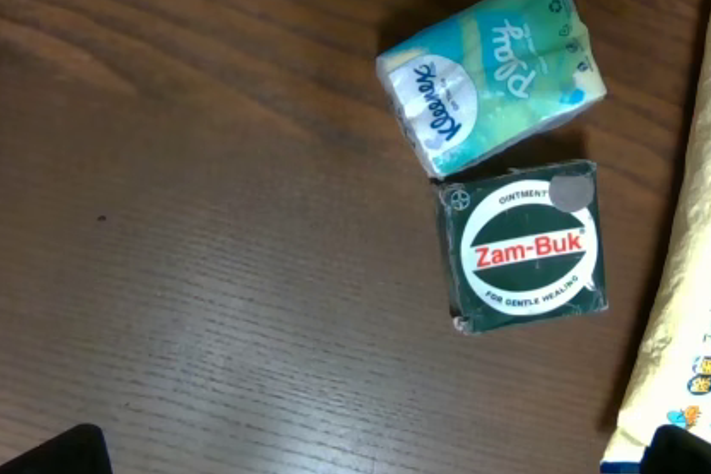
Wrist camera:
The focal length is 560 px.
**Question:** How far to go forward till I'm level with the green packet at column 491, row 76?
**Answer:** Around 142 millimeters

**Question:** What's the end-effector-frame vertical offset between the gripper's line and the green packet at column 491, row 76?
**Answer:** Up: 44 millimeters

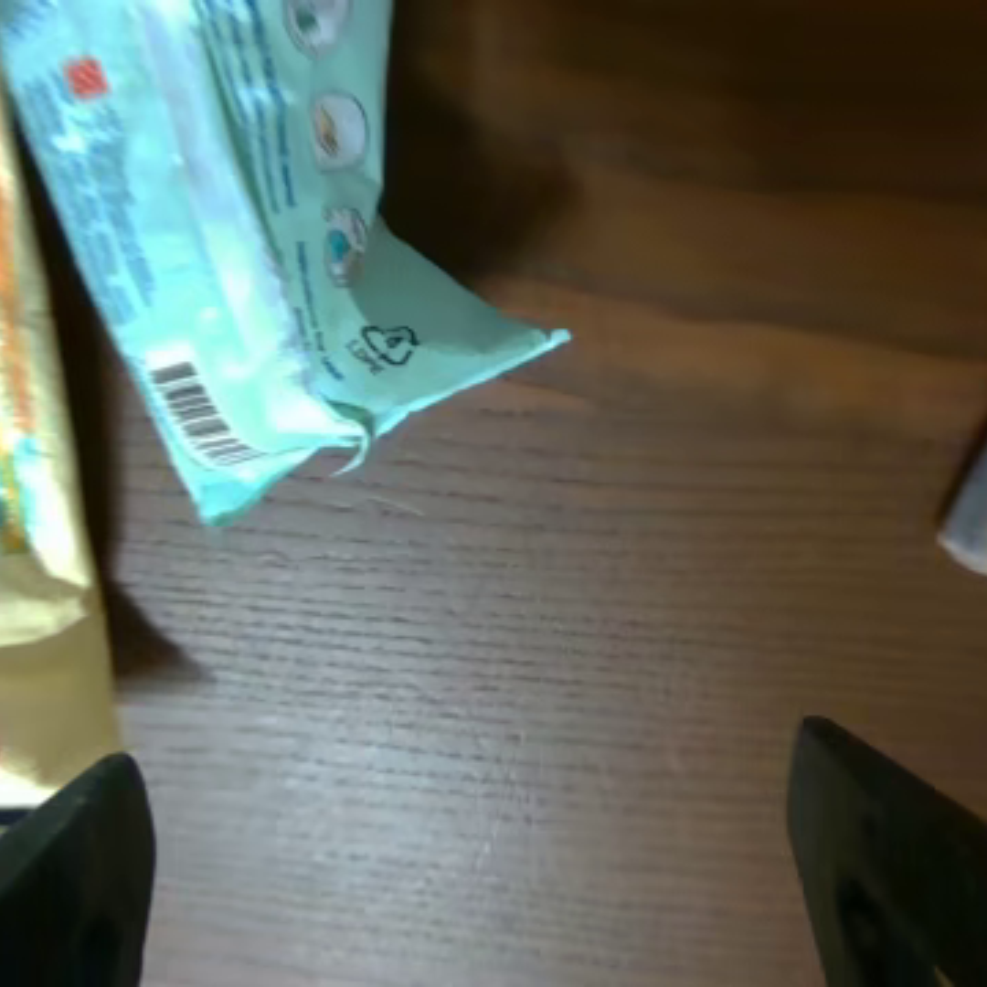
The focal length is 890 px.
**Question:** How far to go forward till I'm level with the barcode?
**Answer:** Around 75 millimeters

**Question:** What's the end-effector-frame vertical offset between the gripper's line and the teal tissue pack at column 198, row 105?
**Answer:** Up: 68 millimeters

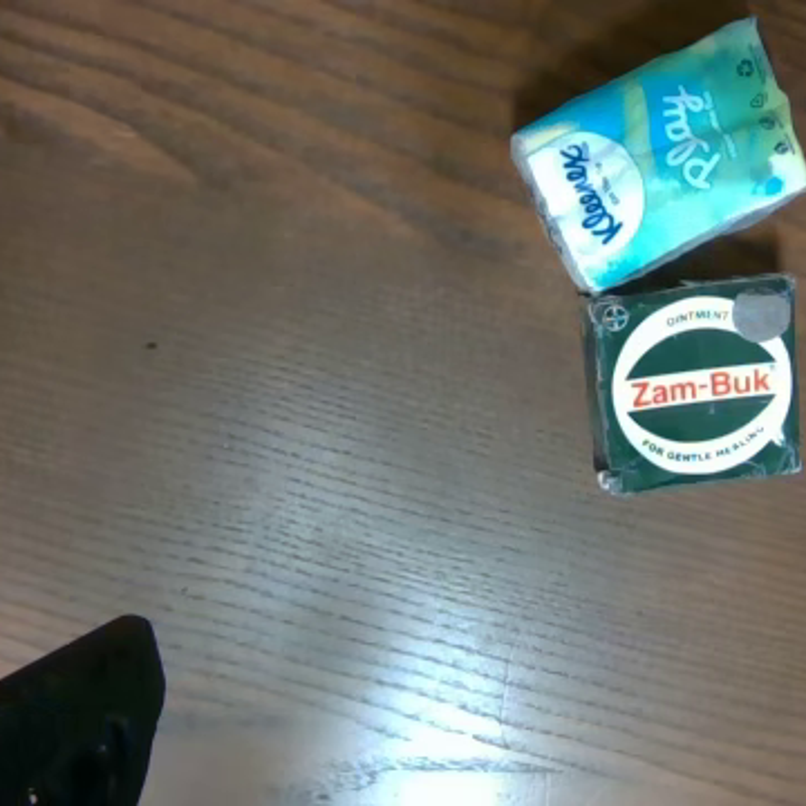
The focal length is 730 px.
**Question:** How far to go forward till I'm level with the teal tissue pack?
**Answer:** Around 141 millimeters

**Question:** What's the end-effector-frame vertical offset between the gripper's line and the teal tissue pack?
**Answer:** Up: 43 millimeters

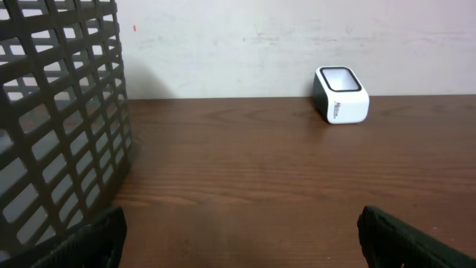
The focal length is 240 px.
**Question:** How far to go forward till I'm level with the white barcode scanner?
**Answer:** Around 398 millimeters

